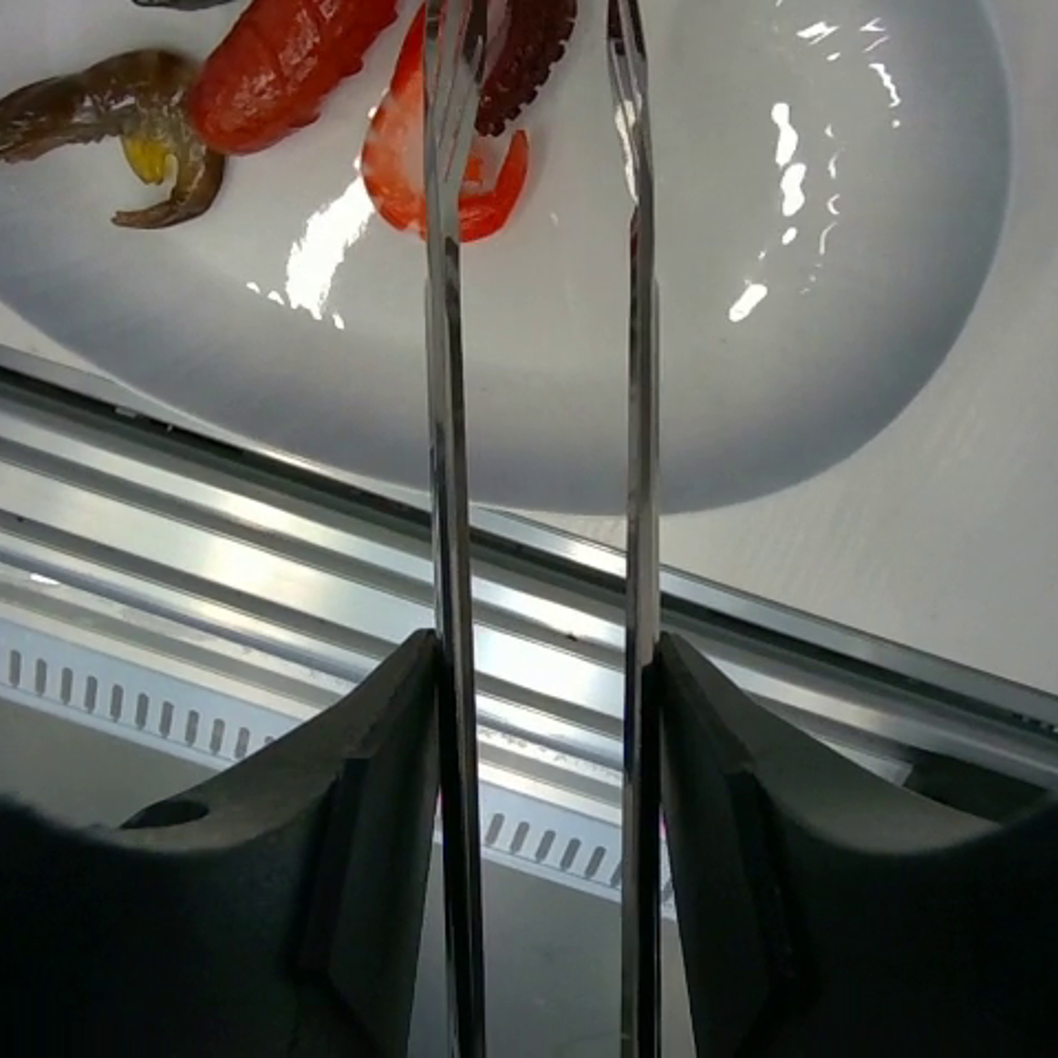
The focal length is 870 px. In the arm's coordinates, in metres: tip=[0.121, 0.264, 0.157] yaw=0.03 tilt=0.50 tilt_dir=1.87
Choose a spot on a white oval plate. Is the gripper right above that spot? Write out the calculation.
White oval plate: at (829, 133)
Where the gripper would land: (610, 442)
Error right in the image ≈ 0.058 m
Error up in the image ≈ 0.087 m
Image right, in the arm's axes = (cos(yaw), sin(yaw)) = (cos(0.03), sin(0.03)) = (1.000, 0.030)
Image up, in the arm's axes = (-sin(yaw), cos(yaw)) = (-0.030, 1.000)
Move = error right × image right + error up × image up = 0.058 × (1.000, 0.030) + 0.087 × (-0.030, 1.000) = (0.055, 0.089) m
New position = tip + move = (0.121, 0.264) + (0.055, 0.089) = (0.176, 0.353) m
Length of the move = √(0.055² + 0.089²) = 0.105 m
Lined up (within 0.02 m)? 0.105 ≥ 0.02, so no
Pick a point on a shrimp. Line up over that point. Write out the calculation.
Shrimp: at (131, 98)
Where the gripper would land: (610, 442)
Error right in the image ≈ -0.136 m
Error up in the image ≈ 0.098 m
Image right, in the arm's axes = (cos(yaw), sin(yaw)) = (cos(0.03), sin(0.03)) = (1.000, 0.030)
Image up, in the arm's axes = (-sin(yaw), cos(yaw)) = (-0.030, 1.000)
Move = error right × image right + error up × image up = -0.136 × (1.000, 0.030) + 0.098 × (-0.030, 1.000) = (-0.139, 0.094) m
New position = tip + move = (0.121, 0.264) + (-0.139, 0.094) = (-0.018, 0.358) m
Length of the move = √((-0.139)² + 0.094²) = 0.168 m
Lined up to begin with (within 0.02 m)? 0.168 ≥ 0.02, so no
